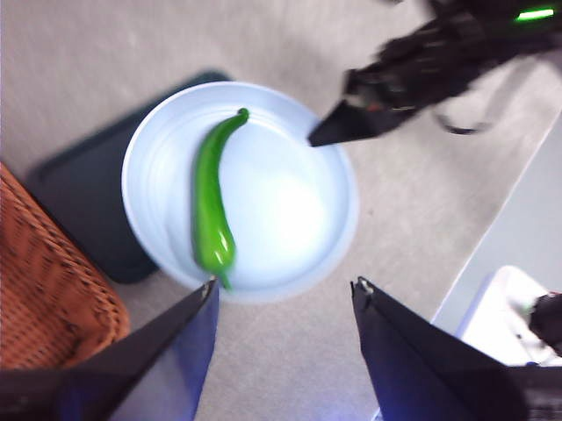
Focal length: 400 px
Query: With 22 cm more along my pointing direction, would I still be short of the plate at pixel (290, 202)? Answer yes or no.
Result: yes
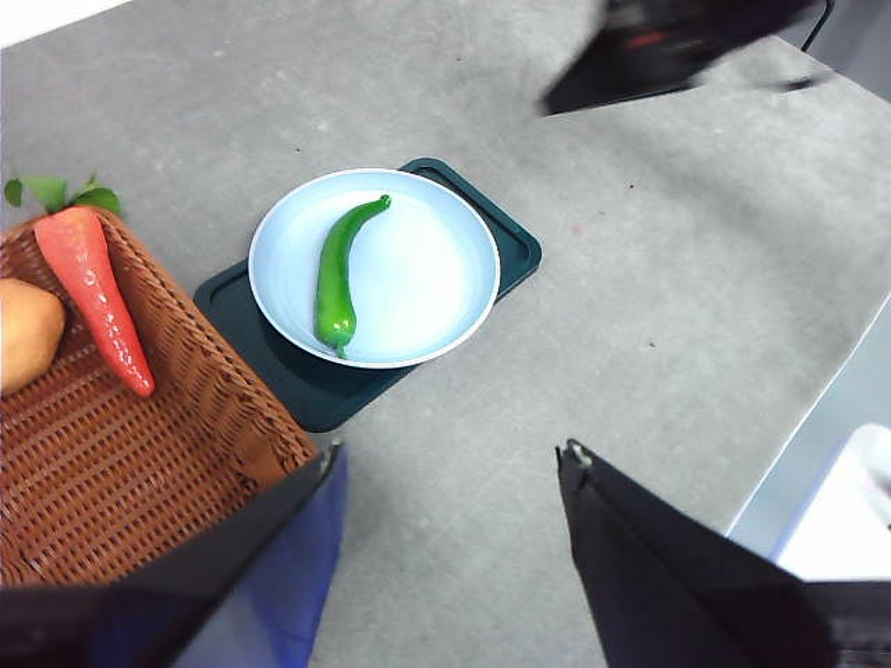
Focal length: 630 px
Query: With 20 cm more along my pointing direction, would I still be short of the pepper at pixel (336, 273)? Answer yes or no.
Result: yes
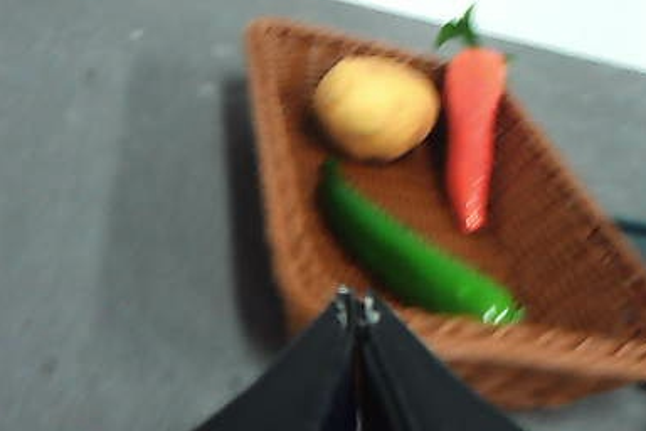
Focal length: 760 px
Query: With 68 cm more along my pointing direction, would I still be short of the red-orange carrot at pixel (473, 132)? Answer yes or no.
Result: no
